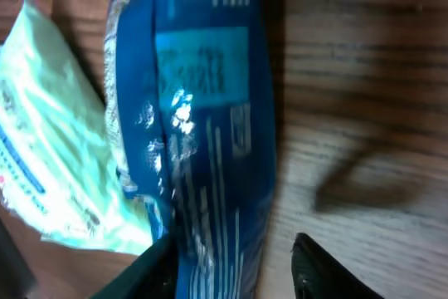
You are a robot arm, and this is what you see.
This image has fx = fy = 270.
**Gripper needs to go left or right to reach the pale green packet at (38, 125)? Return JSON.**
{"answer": "left"}

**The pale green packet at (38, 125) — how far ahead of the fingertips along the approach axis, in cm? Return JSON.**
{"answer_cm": 3.3}

